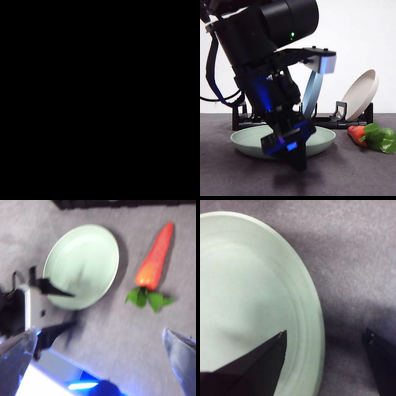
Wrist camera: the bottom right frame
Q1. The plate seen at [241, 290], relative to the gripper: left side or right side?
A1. left

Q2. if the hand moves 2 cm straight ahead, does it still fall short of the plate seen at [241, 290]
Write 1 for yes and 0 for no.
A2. 1

